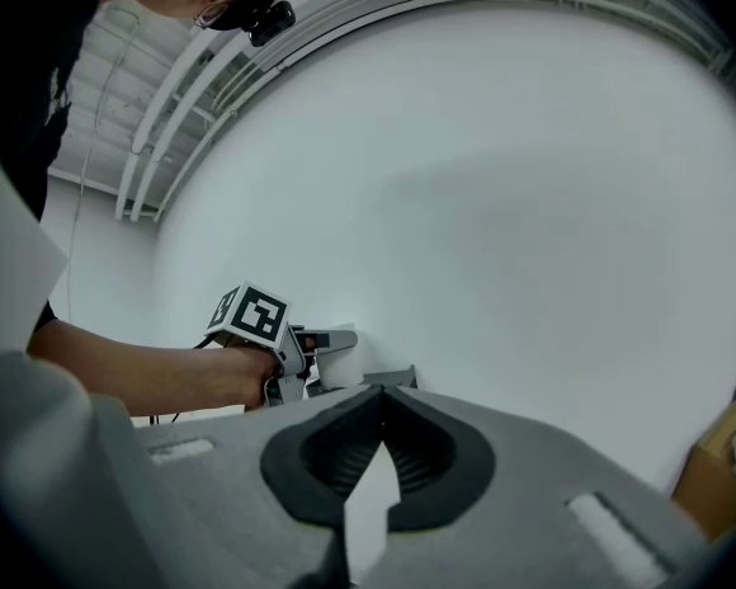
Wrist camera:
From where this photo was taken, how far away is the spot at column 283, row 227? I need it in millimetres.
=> Depth: 479 millimetres.
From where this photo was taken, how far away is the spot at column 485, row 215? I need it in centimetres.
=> Around 28.6 centimetres.
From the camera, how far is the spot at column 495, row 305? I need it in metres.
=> 0.272 metres, roughly.
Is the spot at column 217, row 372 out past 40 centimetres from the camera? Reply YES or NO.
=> NO
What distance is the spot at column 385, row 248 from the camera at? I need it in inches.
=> Approximately 14.1 inches.
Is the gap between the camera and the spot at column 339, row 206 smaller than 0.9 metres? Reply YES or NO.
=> YES
